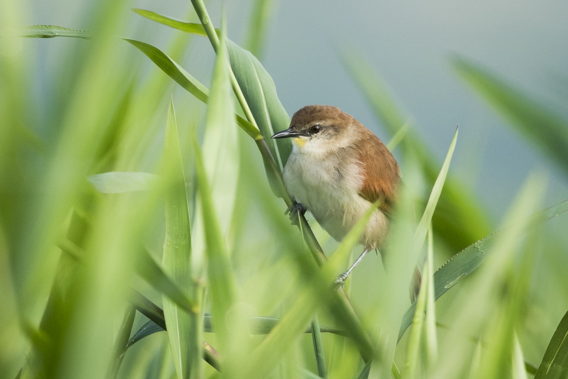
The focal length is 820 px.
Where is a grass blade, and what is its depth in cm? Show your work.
Position in the image: (213, 233)
Edge pixels: (222, 35), (229, 371)
Size in pixels = √((229 − 222)² + (371 − 35)²) = 336 px
Physical size ≈ 13.3 cm
Distance from the camera = focal length × physical size / size in pixels = 820 × 13.3 / 336 = 32.5 cm
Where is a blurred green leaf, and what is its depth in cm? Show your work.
Position in the image: (208, 327)
Edge pixels: (130, 339), (343, 332)
Size in pixels = √((343 − 130)² + (339 − 332)²) = 213 px
Physical size ≈ 10.0 cm
Distance from the camera = focal length × physical size / size in pixels = 820 × 10.0 / 213 = 38.5 cm
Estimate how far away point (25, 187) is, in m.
0.34
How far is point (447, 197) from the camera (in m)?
0.41
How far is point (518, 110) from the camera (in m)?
0.38
